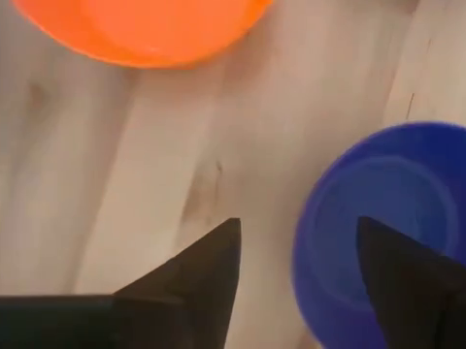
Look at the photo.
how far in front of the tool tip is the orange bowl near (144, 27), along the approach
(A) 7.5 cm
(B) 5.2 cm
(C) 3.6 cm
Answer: A
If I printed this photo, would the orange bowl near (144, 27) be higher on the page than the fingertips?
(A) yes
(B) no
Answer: A
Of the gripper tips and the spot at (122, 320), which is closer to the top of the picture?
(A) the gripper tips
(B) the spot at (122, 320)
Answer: A
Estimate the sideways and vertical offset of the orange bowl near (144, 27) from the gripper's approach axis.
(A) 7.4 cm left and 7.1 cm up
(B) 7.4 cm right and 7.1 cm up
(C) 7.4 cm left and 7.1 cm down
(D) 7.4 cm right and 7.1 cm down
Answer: A
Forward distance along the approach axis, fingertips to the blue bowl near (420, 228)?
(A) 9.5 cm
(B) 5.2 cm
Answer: B
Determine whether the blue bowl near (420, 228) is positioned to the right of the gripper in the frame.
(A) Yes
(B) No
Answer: A
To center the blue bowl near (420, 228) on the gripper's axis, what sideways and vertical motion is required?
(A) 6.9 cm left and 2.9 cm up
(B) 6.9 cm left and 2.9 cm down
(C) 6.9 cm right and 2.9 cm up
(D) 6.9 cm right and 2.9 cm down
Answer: D
